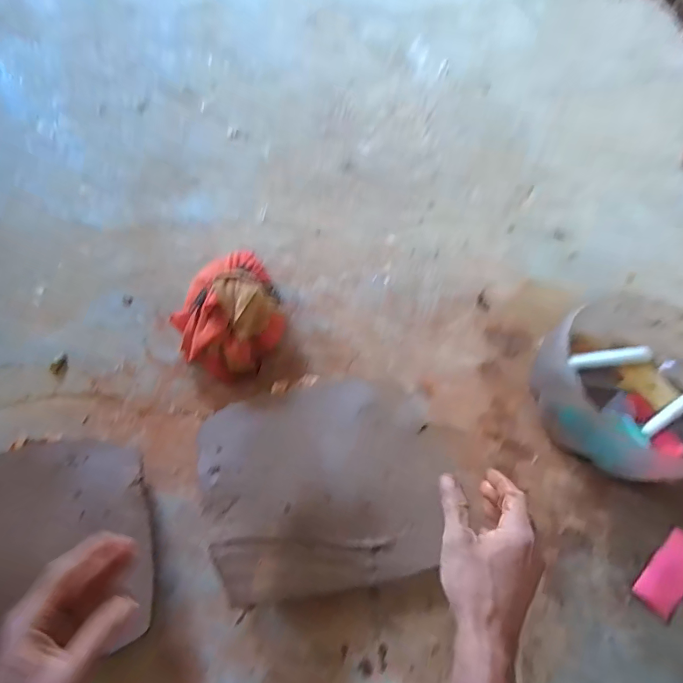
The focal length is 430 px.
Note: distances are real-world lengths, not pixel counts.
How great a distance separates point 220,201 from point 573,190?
70.8cm

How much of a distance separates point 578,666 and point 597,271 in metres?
0.624

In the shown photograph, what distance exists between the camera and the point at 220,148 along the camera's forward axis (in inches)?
34.95

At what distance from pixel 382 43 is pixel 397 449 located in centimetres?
108.0

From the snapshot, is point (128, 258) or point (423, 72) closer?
point (128, 258)

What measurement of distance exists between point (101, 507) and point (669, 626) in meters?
0.690

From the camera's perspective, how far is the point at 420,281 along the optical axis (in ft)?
2.550

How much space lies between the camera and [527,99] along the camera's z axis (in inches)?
43.10

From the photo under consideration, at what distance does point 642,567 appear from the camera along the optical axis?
1.918 feet

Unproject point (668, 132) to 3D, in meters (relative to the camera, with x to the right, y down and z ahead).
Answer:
(0.699, -0.454, 1.047)

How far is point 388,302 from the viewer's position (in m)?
0.750

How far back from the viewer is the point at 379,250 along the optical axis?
2.636 ft

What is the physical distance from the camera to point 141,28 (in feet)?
3.557

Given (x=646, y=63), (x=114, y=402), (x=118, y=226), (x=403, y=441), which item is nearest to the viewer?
(x=403, y=441)

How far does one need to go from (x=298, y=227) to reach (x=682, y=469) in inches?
26.62

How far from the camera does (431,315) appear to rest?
29.44 inches

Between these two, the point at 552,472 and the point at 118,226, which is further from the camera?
the point at 118,226

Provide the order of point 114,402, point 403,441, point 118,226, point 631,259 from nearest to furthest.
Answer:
point 403,441
point 114,402
point 118,226
point 631,259

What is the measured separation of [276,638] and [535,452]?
0.430 meters

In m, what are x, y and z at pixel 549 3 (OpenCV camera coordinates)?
(0.557, -0.927, 1.287)

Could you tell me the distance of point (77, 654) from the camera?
0.291 m

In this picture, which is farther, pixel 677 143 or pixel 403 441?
pixel 677 143

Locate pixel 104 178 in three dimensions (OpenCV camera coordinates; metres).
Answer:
(-0.477, -0.325, 0.807)
